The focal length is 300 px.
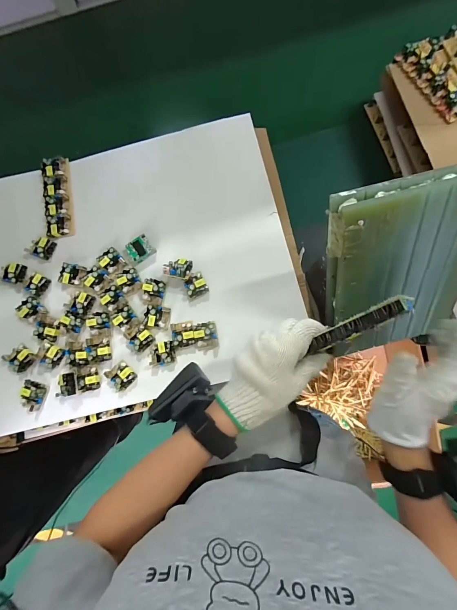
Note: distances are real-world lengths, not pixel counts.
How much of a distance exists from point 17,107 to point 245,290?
54.5 cm

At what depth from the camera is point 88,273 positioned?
467 mm

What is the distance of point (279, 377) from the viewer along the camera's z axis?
304 mm

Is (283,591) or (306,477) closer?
(283,591)

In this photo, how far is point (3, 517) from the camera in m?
0.452

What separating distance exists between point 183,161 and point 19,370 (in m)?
0.424

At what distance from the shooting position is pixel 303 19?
0.671 m

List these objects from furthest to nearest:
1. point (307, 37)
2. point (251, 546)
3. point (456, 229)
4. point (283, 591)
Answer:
point (307, 37) > point (456, 229) > point (251, 546) > point (283, 591)

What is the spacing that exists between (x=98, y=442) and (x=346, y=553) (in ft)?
2.282

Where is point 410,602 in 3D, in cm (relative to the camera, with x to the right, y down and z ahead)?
(10.5, 17.1, 17.2)

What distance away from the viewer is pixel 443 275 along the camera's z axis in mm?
393

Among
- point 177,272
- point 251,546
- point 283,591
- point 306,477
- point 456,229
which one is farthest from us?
point 177,272

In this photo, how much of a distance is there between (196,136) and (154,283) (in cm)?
25.6

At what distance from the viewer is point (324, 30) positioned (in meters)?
0.676

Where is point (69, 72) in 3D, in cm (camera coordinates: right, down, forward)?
(-30.8, -45.1, 57.8)

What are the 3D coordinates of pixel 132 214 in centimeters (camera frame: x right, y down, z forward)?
(-16.0, -15.1, 49.6)

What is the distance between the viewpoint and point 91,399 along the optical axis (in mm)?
453

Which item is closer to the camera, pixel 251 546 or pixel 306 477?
pixel 251 546

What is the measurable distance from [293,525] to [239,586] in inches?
2.16

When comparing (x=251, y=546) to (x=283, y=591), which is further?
(x=251, y=546)

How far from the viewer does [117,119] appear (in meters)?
0.668

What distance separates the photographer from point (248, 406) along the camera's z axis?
11.94 inches
